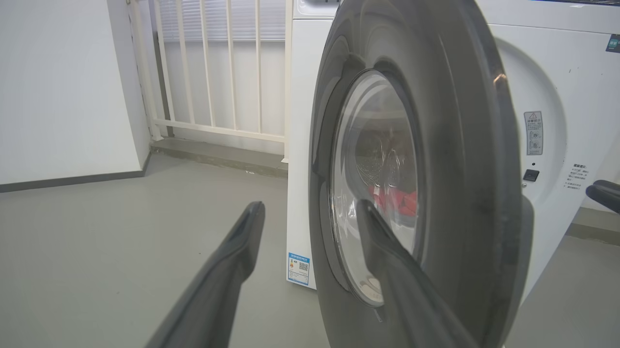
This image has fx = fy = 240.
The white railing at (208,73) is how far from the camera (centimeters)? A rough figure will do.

133 cm

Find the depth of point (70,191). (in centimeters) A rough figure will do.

122 cm

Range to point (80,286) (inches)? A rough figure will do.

26 in

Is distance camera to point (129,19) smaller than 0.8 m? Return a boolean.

false

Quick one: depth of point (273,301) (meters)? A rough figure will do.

0.69 m

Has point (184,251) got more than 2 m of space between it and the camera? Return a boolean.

false

